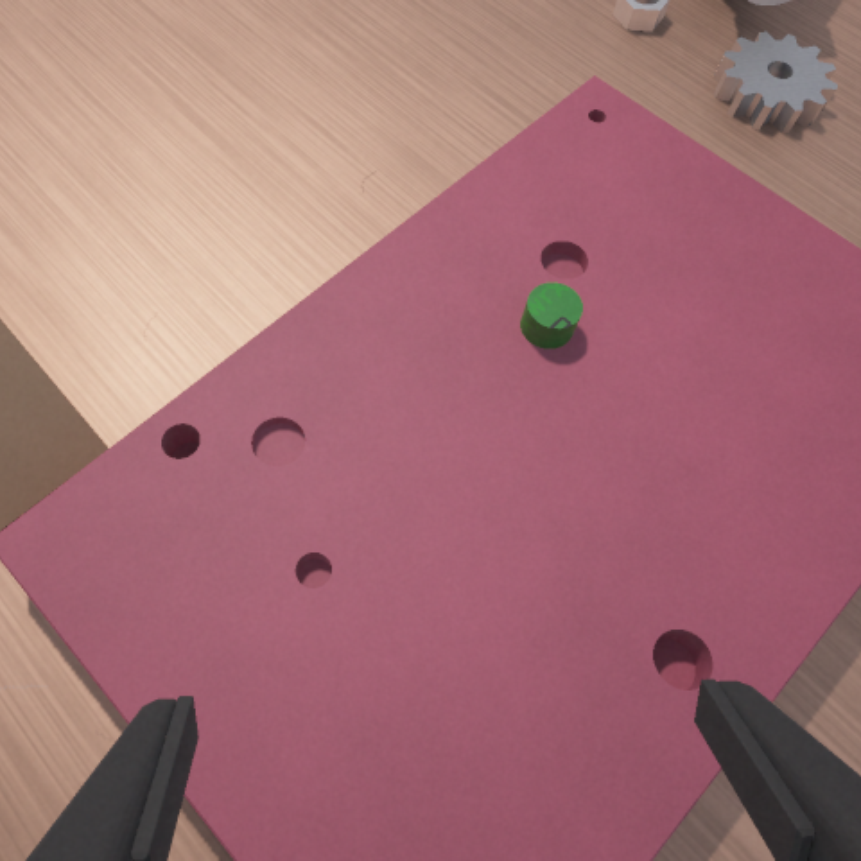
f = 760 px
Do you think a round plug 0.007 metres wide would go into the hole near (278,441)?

Yes

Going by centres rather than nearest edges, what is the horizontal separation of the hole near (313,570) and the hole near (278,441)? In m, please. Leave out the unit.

0.032

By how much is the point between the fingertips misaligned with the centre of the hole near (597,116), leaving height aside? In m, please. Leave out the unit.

0.182

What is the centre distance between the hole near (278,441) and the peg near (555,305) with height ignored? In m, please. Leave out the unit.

0.075

